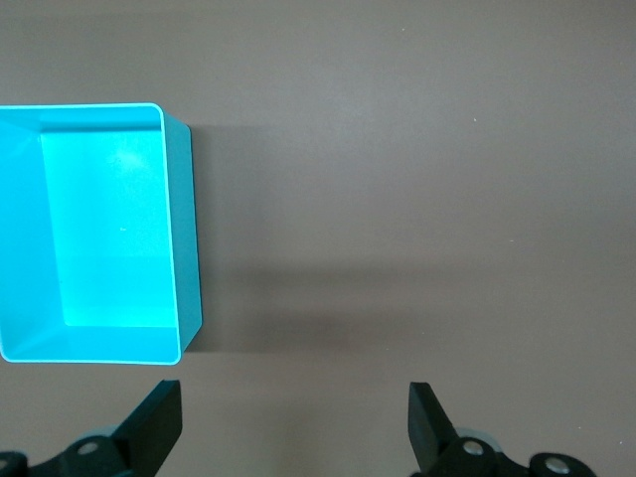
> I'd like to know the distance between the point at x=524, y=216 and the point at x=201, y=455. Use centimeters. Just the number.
62.0
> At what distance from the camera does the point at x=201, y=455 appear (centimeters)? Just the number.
62.4
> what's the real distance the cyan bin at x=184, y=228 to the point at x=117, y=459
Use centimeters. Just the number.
43.1
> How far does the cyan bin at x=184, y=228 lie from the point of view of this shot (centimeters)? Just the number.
50.4
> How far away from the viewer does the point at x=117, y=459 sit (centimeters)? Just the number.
9.9
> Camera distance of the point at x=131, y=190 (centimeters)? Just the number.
55.5
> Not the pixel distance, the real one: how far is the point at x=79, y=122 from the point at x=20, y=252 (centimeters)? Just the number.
19.5
